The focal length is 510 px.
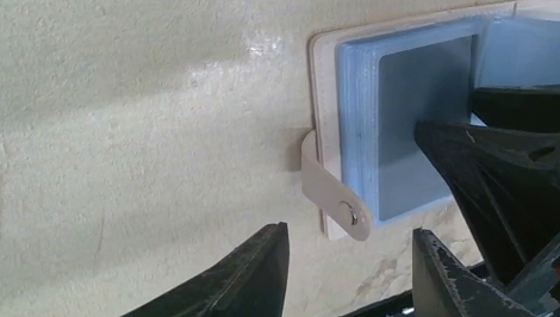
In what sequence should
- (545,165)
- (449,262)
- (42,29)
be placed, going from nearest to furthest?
(449,262) < (545,165) < (42,29)

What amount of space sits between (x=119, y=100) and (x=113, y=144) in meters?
0.02

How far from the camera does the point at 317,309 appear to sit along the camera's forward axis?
28.2cm

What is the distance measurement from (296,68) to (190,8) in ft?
0.15

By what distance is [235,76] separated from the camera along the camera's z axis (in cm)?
20.1

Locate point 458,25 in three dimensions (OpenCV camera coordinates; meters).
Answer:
(0.078, -0.058, 0.213)

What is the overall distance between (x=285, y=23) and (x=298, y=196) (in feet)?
0.27

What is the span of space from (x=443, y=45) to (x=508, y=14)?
0.134ft

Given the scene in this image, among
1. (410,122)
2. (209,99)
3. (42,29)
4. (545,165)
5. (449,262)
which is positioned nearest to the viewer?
(449,262)

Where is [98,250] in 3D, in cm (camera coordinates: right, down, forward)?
(-7.0, 3.6, 21.8)

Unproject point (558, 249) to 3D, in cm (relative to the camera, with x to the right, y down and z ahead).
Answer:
(9.1, 3.0, 15.6)

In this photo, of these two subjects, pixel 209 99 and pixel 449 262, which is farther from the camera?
pixel 209 99

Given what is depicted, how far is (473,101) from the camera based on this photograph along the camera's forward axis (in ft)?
0.76

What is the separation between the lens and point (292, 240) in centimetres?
25.1

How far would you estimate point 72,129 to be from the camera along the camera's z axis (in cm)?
19.1

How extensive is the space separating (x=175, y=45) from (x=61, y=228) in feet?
0.27

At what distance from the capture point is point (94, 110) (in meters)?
0.19

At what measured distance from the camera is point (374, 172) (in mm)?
232

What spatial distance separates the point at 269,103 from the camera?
211 mm

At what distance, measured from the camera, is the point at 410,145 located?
23.2cm

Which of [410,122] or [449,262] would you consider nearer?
[449,262]

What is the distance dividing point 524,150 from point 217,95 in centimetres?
11.5

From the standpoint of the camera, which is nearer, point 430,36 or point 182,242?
point 430,36
